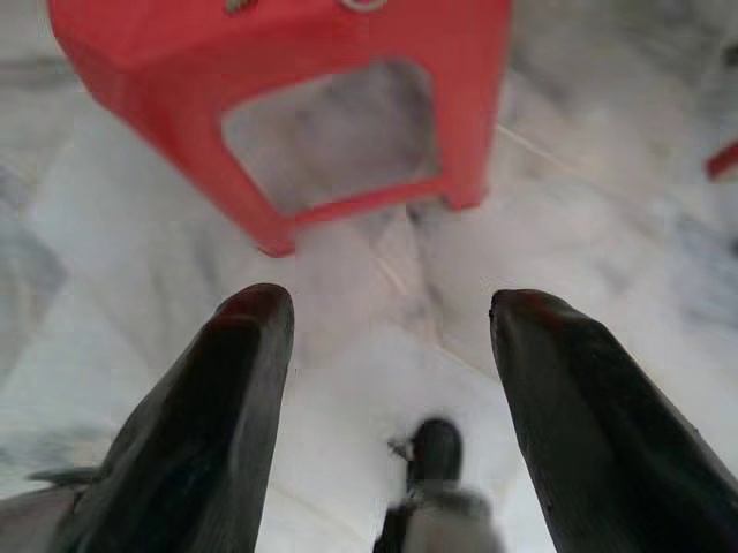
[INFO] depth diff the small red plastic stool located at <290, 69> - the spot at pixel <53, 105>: -523 mm
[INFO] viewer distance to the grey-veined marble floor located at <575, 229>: 666 mm
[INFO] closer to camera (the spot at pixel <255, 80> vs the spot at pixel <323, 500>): The spot at pixel <255, 80>
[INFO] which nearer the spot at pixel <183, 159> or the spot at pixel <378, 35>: The spot at pixel <378, 35>
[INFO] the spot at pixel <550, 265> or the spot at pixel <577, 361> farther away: The spot at pixel <550, 265>
